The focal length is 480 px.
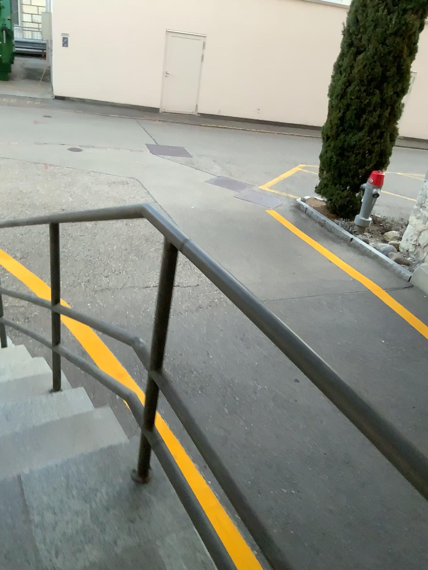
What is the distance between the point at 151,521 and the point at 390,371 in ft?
9.37

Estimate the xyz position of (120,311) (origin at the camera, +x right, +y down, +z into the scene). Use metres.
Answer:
(-0.80, 0.28, 4.09)

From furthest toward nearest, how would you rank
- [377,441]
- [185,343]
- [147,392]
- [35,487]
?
[185,343], [35,487], [147,392], [377,441]

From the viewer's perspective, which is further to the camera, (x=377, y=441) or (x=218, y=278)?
(x=218, y=278)

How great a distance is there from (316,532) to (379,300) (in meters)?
2.89

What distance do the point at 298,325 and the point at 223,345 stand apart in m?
0.82

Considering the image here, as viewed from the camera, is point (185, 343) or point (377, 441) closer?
point (377, 441)

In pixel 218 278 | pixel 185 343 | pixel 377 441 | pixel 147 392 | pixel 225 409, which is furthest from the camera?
pixel 185 343

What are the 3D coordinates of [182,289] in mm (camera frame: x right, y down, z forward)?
(-292, 102, 4555)

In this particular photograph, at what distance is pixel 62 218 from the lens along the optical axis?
1.76 m

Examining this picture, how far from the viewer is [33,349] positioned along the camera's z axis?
11.2 feet

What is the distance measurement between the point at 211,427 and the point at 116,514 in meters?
1.59

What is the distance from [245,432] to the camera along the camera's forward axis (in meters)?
3.09

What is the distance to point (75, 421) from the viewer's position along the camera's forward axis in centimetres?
203

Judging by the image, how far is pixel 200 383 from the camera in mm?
3432

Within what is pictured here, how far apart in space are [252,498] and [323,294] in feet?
8.65

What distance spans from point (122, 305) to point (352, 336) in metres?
2.06

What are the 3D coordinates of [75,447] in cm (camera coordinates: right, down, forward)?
(-53, 65, 184)

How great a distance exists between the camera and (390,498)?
2789 millimetres

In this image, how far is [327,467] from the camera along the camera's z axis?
115 inches

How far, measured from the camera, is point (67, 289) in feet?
14.5

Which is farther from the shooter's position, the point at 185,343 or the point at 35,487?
the point at 185,343

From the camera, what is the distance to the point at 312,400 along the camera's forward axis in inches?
135
